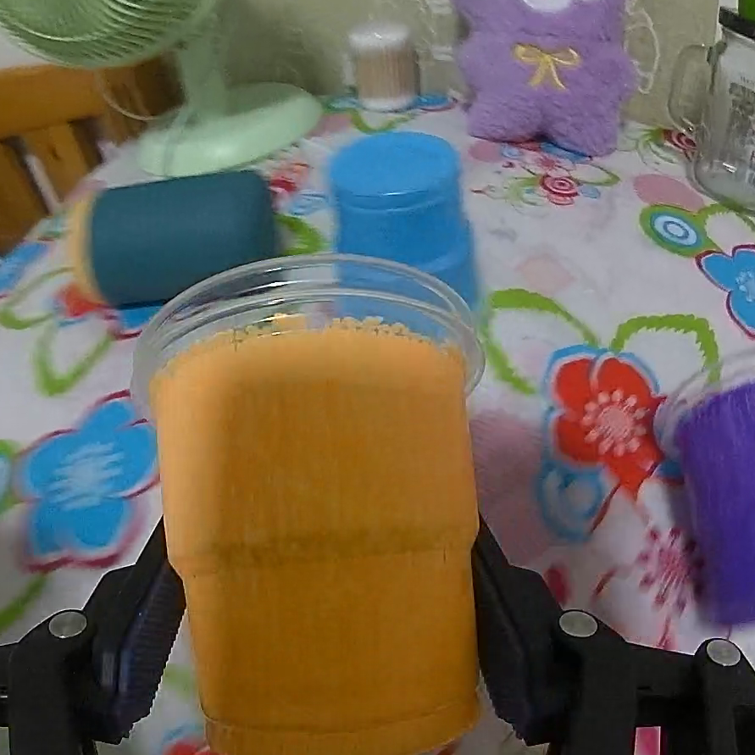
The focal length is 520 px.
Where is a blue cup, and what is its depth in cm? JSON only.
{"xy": [398, 182], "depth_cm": 17.9}
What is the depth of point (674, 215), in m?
0.272
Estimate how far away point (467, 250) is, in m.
0.207
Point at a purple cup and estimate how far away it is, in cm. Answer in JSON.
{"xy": [751, 430], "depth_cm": 11.5}
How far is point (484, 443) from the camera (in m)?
0.196
